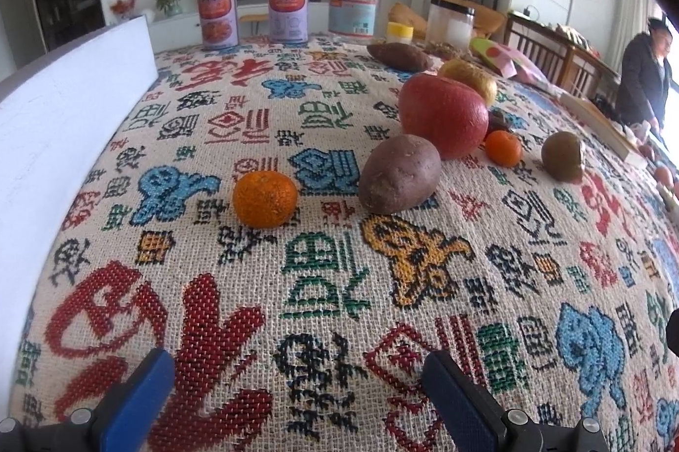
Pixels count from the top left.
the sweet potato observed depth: 0.133 meters
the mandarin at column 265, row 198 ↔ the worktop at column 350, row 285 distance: 0.056 meters
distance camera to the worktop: 0.134 meters
